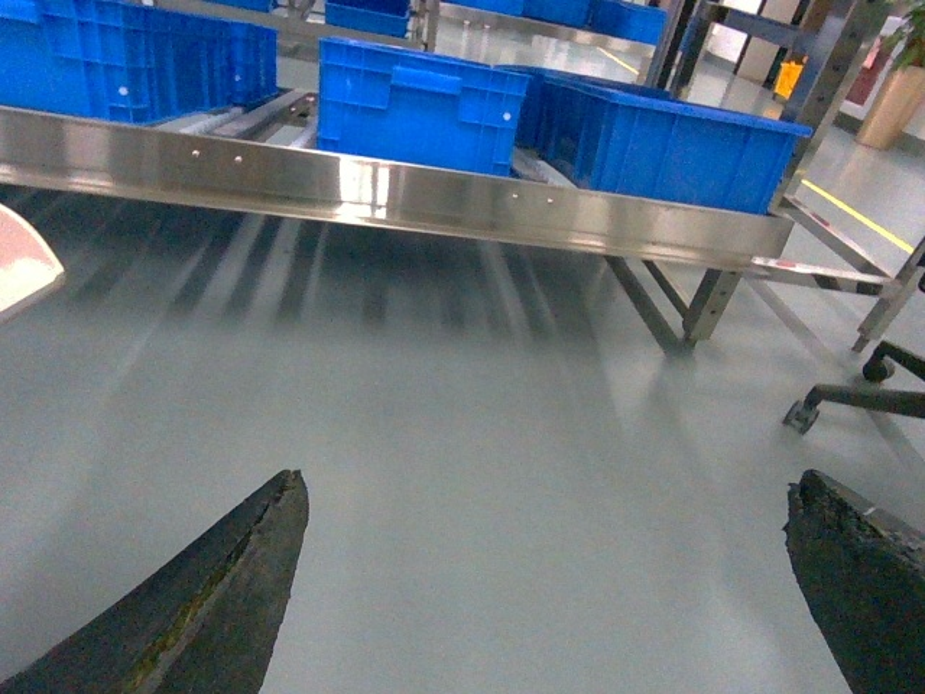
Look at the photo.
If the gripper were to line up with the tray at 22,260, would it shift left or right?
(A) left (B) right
A
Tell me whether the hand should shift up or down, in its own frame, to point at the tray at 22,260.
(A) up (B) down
B
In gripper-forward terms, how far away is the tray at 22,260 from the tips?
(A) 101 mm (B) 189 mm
B
